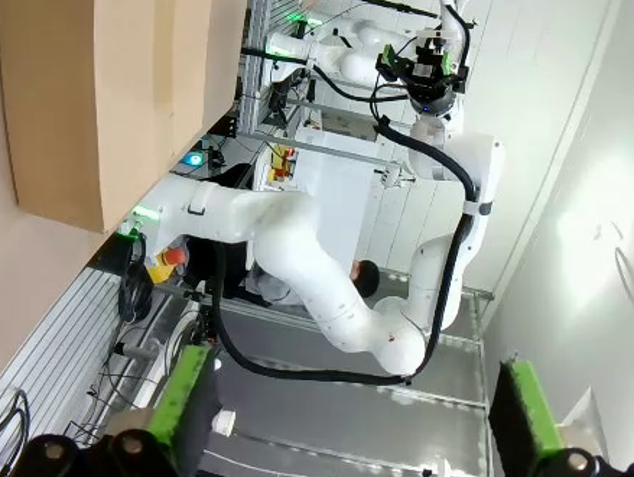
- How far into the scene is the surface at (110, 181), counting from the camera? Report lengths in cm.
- 43.4 cm.
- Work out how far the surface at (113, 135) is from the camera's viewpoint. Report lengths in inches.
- 16.3 in.
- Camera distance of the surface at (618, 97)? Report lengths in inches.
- 111.7 in.
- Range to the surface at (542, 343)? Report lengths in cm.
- 327.7 cm.
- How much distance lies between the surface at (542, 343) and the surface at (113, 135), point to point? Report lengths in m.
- 3.421 m.
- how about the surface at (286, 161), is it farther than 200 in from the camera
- No.
